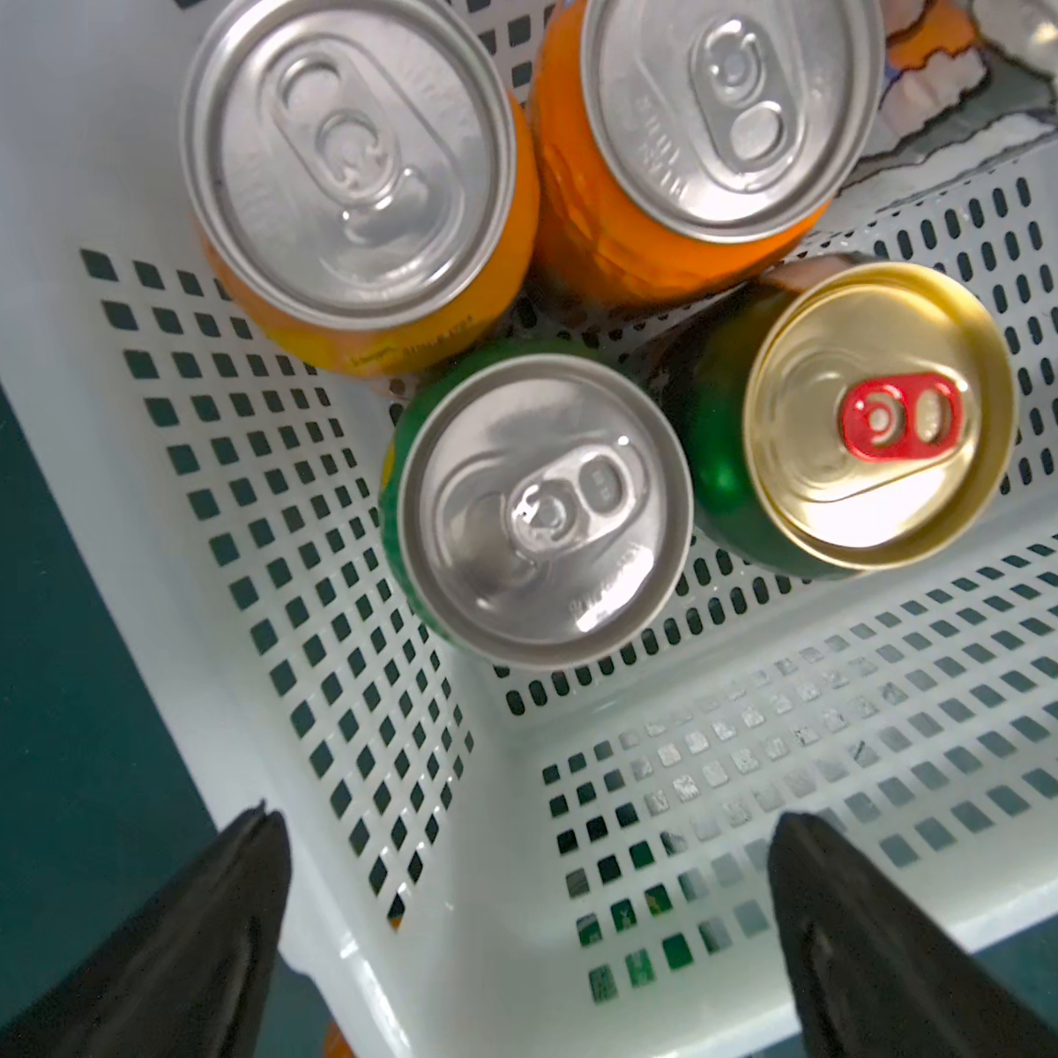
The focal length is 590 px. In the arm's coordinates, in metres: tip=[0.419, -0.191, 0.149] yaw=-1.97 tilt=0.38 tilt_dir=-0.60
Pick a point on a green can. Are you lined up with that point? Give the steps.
Green can: at (536, 490)
Going straight down, the gripper lands at: (504, 618)
Error right in the picture ≈ 0.003 m
Error up in the picture ≈ 0.053 m
Picture right, in the arm's axes = (cos(yaw), sin(yaw)) = (cos(-1.97), sin(-1.97)) = (-0.389, -0.921)
Picture up, in the arm's axes = (-sin(yaw), cos(yaw)) = (0.921, -0.389)
Move = error right × picture right + error up × picture up = 0.003 × (-0.389, -0.921) + 0.053 × (0.921, -0.389) = (0.048, -0.023) m
Goal = tip + move = (0.419, -0.191) + (0.048, -0.023) = (0.467, -0.214) m
Distance to move = √(0.048² + (-0.023)²) = 0.053 m
Lined up (within 0.02 m)? 0.053 ≥ 0.02, so no
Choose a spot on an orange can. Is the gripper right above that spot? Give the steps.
Orange can: at (354, 130)
Going straight down, the gripper lands at: (504, 618)
Error right in the picture ≈ -0.027 m
Error up in the picture ≈ 0.109 m
Picture right, in the arm's axes = (cos(yaw), sin(yaw)) = (cos(-1.97), sin(-1.97)) = (-0.389, -0.921)
Picture up, in the arm's axes = (-sin(yaw), cos(yaw)) = (0.921, -0.389)
Move = error right × picture right + error up × picture up = -0.027 × (-0.389, -0.921) + 0.109 × (0.921, -0.389) = (0.111, -0.018) m
Goal = tip + move = (0.419, -0.191) + (0.111, -0.018) = (0.530, -0.209) m
Distance to move = √(0.111² + (-0.018)²) = 0.112 m
Lined up (within 0.02 m)? 0.112 ≥ 0.02, so no
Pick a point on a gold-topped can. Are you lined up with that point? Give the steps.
Gold-topped can: at (836, 387)
Going straight down, the gripper lands at: (504, 618)
Error right in the picture ≈ 0.058 m
Error up in the picture ≈ 0.070 m
Picture right, in the arm's axes = (cos(yaw), sin(yaw)) = (cos(-1.97), sin(-1.97)) = (-0.389, -0.921)
Picture up, in the arm's axes = (-sin(yaw), cos(yaw)) = (0.921, -0.389)
Move = error right × picture right + error up × picture up = 0.058 × (-0.389, -0.921) + 0.070 × (0.921, -0.389) = (0.042, -0.081) m
Goal = tip + move = (0.419, -0.191) + (0.042, -0.081) = (0.461, -0.272) m
Distance to move = √(0.042² + (-0.081)²) = 0.091 m
Lined up (within 0.02 m)? 0.091 ≥ 0.02, so no
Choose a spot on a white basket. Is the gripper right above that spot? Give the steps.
White basket: at (1024, 729)
Going straight down, the gripper lands at: (504, 618)
Error right in the picture ≈ 0.144 m
Error up in the picture ≈ -0.015 m
Picture right, in the arm's axes = (cos(yaw), sin(yaw)) = (cos(-1.97), sin(-1.97)) = (-0.389, -0.921)
Picture up, in the arm's axes = (-sin(yaw), cos(yaw)) = (0.921, -0.389)
Move = error right × picture right + error up × picture up = 0.144 × (-0.389, -0.921) + (-0.015) × (0.921, -0.389) = (-0.070, -0.127) m
Goal = tip + move = (0.419, -0.191) + (-0.070, -0.127) = (0.349, -0.318) m
Distance to move = √((-0.070)² + (-0.127)²) = 0.145 m
Lined up (within 0.02 m)? 0.145 ≥ 0.02, so no
